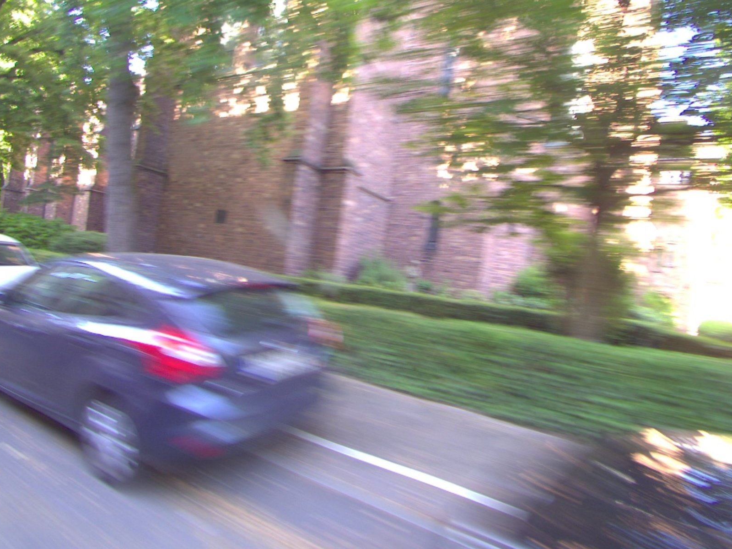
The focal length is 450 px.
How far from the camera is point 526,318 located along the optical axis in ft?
41.9

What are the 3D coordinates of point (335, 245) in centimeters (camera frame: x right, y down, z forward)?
(-107, -97, 1614)

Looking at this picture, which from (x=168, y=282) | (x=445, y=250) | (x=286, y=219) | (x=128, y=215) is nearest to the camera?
(x=168, y=282)

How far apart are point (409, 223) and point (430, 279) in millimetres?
2672

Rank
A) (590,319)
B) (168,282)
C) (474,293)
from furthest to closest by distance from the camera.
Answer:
(474,293) > (590,319) > (168,282)

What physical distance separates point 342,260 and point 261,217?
13.9ft

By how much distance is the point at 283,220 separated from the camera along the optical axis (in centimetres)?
1593

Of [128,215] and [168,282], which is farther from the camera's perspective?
[128,215]

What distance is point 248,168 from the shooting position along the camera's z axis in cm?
1885

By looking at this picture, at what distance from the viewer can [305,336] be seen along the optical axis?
346cm

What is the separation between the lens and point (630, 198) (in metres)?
6.28

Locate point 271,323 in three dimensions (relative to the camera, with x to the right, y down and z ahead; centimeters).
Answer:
(-69, 34, 331)

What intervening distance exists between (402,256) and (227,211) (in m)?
7.70

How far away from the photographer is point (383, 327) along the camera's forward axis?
574 centimetres

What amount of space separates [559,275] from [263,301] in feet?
29.1

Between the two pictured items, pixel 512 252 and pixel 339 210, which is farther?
pixel 512 252

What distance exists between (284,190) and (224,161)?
17.3ft

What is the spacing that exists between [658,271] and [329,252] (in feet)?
82.5

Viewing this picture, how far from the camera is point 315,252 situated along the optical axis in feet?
54.4

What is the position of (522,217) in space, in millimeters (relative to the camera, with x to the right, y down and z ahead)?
(3320, -1148, 9472)

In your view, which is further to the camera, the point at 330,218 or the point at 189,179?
the point at 189,179

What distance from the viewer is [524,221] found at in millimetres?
9492

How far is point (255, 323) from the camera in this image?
3222 mm
